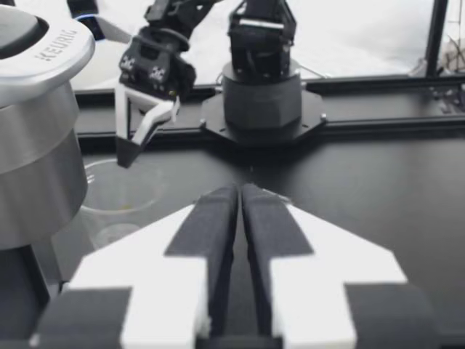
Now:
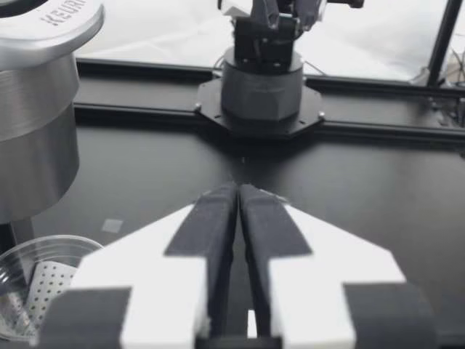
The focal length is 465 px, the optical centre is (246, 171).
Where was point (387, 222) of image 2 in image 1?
[398, 214]
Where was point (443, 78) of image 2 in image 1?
[441, 67]
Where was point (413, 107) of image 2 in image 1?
[414, 98]
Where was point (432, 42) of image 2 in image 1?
[427, 33]
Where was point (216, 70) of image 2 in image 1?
[218, 85]
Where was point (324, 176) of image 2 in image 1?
[331, 175]
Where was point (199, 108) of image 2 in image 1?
[204, 124]
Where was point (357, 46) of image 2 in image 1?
[354, 46]
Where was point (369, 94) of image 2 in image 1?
[370, 92]
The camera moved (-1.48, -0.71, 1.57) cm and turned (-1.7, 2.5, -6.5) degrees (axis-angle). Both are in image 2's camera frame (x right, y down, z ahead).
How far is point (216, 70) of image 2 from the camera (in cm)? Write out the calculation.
Same point in image 1: (218, 85)
Lens distortion: small
Without the rotation = (218, 85) rotated by (1.7, -2.5, 6.5) degrees = (208, 67)
Shift in x = 208 − 216 = -8 px, too small to triangulate
Depth by eye ≈ 81.3 cm
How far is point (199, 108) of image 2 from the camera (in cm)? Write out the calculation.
Same point in image 1: (204, 124)
Lens distortion: small
Without the rotation = (204, 124) rotated by (1.7, -2.5, 6.5) degrees = (190, 104)
Shift in x = 190 − 199 = -9 px, too small to triangulate
Depth by eye ≈ 67.8 cm
